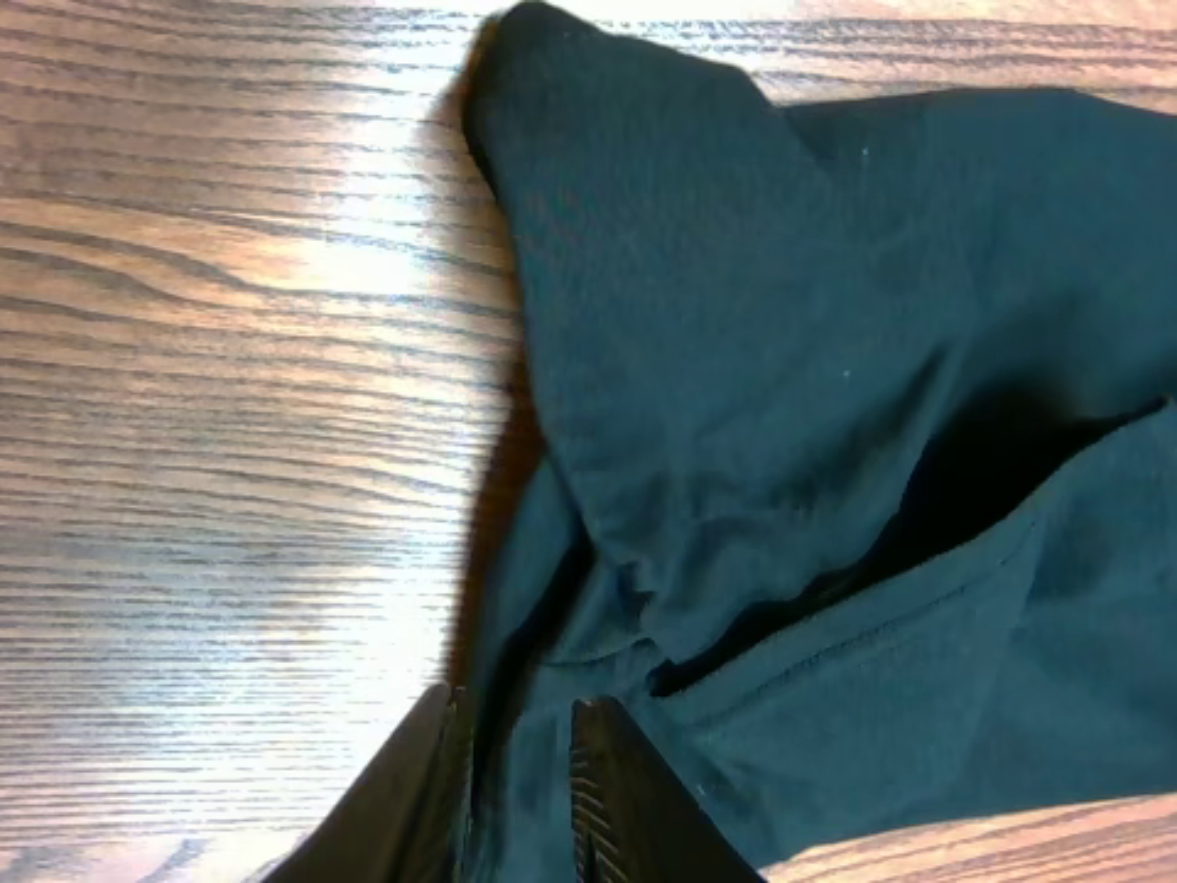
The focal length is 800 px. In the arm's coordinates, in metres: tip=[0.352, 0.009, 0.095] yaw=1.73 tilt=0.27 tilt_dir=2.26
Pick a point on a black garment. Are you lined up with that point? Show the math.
Black garment: pixel (908, 550)
Where the gripper would land: (423, 450)
Offset right in the image ≈ 0.130 m
Offset up in the image ≈ -0.034 m
Image right, in the arm's axes = (cos(yaw), sin(yaw)) = (cos(1.73), sin(1.73)) = (-0.159, 0.987)
Image up, in the arm's axes = (-sin(yaw), cos(yaw)) = (-0.987, -0.159)
Move = offset right · image right + offset up · image up = 0.130 · (-0.159, 0.987) + (-0.034) · (-0.987, -0.159) = (0.013, 0.134) m
Target = tip + move = (0.352, 0.009) + (0.013, 0.134) = (0.365, 0.143) m
Distance to move = √(0.013² + 0.134²) = 0.135 m
Lined up (within 0.02 m)? 0.135 ≥ 0.02, so no
